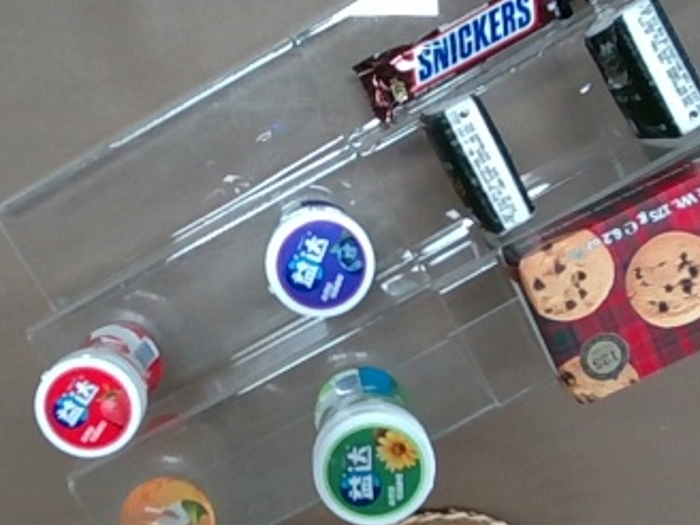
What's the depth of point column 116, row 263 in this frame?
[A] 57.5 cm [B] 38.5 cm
[A]
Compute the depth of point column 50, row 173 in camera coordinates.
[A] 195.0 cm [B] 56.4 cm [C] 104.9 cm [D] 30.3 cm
[B]
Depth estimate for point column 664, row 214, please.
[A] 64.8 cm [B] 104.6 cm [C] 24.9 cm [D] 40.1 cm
[D]
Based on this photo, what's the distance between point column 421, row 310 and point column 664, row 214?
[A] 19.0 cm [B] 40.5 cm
[A]
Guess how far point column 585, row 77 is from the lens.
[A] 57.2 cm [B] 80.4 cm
[A]
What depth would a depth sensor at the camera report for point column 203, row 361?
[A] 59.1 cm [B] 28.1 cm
[A]
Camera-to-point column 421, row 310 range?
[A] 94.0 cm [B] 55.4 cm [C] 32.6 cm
[B]
